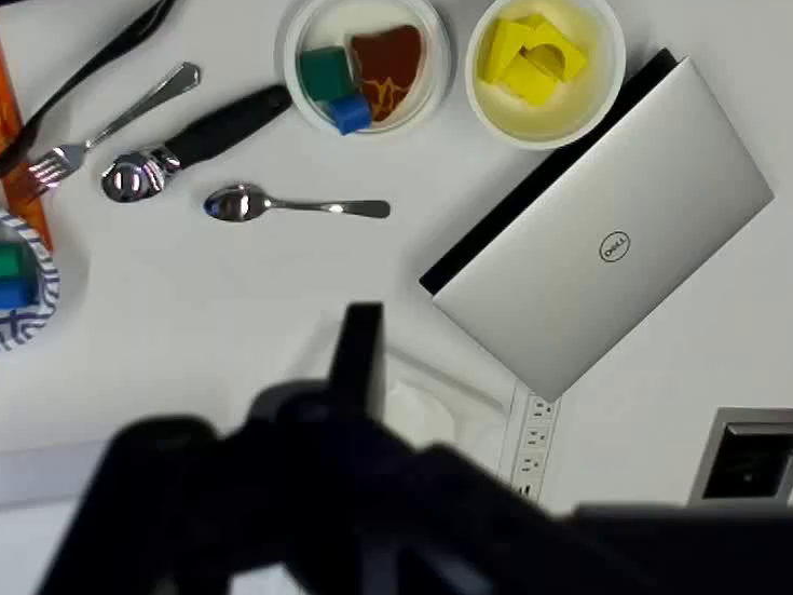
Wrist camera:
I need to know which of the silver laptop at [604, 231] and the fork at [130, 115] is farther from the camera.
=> The silver laptop.
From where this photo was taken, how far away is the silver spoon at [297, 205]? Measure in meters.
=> 0.772 m.
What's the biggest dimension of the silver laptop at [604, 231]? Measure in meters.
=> 0.340 m.
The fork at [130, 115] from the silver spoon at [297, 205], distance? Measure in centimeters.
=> 17.1 cm.
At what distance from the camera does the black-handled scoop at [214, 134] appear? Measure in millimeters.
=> 697 mm.
